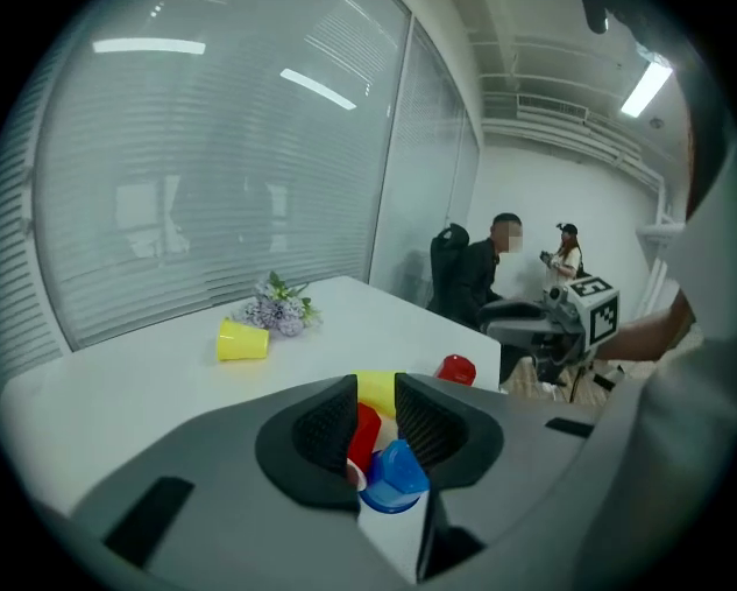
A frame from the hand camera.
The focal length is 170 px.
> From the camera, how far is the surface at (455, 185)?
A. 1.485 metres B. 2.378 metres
A.
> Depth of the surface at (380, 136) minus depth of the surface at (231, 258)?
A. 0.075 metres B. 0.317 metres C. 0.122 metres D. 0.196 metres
D.
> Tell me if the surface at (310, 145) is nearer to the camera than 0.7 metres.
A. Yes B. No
A.
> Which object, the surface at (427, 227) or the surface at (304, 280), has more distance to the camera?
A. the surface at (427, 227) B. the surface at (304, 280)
A.
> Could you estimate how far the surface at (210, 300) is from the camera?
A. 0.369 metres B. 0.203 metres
A.
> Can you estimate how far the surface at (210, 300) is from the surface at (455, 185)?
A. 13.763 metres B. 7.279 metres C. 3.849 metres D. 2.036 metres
D.
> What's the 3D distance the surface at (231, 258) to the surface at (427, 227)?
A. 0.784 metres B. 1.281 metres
B.
